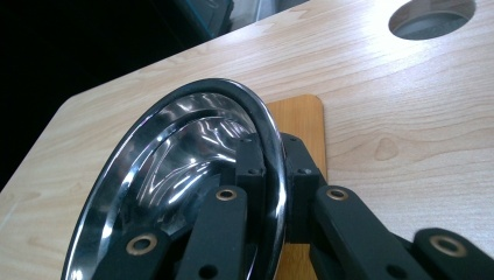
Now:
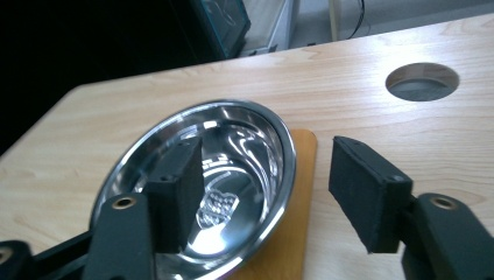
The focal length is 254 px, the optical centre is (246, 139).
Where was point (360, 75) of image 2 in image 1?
[358, 24]
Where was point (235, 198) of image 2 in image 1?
hidden
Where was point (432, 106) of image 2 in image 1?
[448, 40]
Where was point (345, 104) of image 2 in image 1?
[347, 59]
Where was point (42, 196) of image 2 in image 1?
[51, 214]
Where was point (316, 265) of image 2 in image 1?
hidden
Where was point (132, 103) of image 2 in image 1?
[123, 103]
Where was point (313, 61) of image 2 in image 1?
[304, 20]
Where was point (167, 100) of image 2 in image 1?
[157, 94]
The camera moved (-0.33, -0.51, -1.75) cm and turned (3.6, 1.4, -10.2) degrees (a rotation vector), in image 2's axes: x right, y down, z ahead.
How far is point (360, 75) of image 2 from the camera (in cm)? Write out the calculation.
In image 1: (358, 24)
Lens distortion: small
With the camera's turn undone = (358, 24) rotated by (-3.6, -1.4, 10.2) degrees = (365, 64)
Disparity in y = 64 - 75 = -11 px
Pixels from centre = 64 - 139 = -75 px
Depth = (focal length · move down - pixels from centre · move ahead) / disparity = (254 · (-0.51) - (-75) · (-1.75)) / (-11) = (-129.54 - 131.25) / (-11) = -260.79 / (-11) = 23.7 cm
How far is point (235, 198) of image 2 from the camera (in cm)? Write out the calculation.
In image 1: hidden, so can't triangulate
Depth ≈ 18.7 cm
